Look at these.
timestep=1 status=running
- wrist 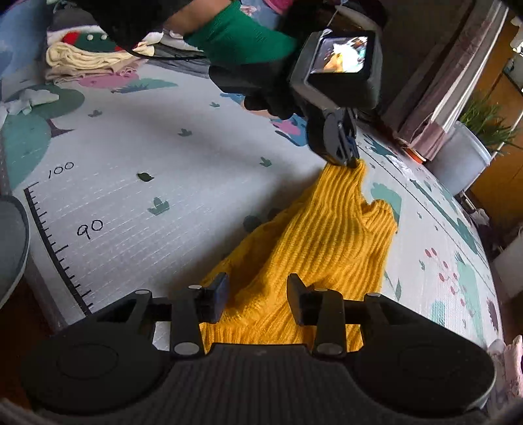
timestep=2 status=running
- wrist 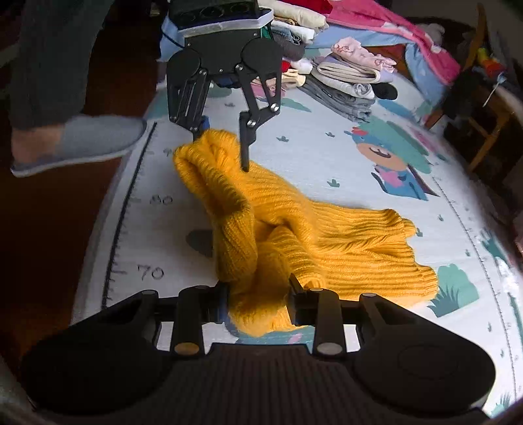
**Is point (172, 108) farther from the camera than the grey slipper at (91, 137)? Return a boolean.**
False

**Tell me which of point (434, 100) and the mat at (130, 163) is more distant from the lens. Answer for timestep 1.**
Point (434, 100)

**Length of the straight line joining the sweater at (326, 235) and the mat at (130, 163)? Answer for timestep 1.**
Approximately 9.0 in

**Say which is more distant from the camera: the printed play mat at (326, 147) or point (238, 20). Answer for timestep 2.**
The printed play mat at (326, 147)

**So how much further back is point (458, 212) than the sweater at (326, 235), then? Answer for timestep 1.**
Approximately 25.6 in

